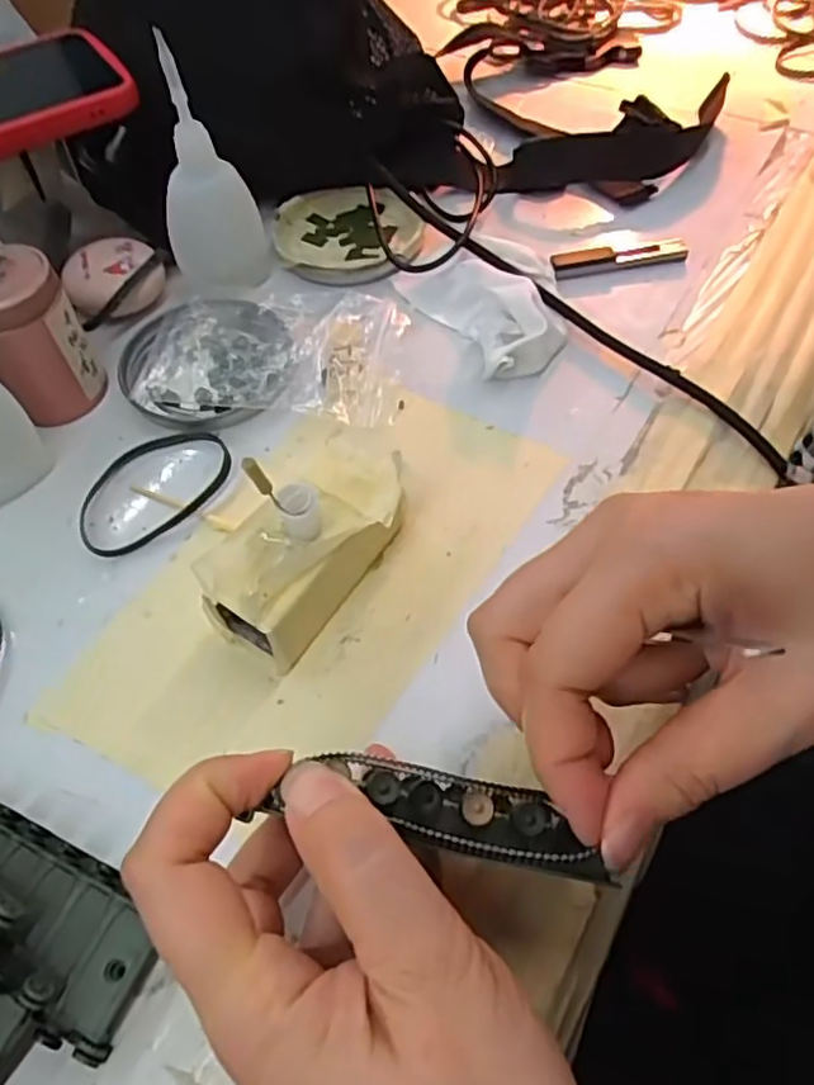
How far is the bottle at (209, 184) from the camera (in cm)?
34.5
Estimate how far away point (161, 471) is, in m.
0.316
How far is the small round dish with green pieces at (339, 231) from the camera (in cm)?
40.4
